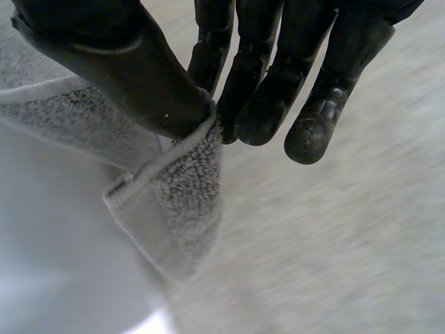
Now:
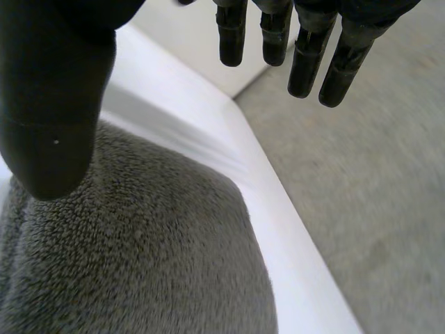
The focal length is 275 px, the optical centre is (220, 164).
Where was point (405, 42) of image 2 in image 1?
out of view
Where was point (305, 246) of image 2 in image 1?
[80, 167]
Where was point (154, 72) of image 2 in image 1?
out of view
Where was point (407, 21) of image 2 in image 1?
out of view
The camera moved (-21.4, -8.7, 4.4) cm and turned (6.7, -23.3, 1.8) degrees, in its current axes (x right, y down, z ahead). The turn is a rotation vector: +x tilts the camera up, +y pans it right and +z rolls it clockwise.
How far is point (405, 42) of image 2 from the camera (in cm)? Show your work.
Same point in image 1: out of view, so can't triangulate
Depth by eye: about 60.8 cm
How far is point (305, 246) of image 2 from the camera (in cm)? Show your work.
Same point in image 1: (80, 167)
Lens distortion: small
Corrected for the turn = (80, 167) rotated by (-6.7, 23.3, -1.8) degrees = (202, 200)
Disparity in x = 202 - 305 = -103 px
Pixels from centre = 202 - 220 = -18 px
Depth = (focal length * move right - pixels from centre * move ahead) / disparity = (275 * (-21.4) - (-18) * 4.4) / (-103) = (-5885 - (-79.2)) / (-103) = -5805.8 / (-103) = 56.4 cm
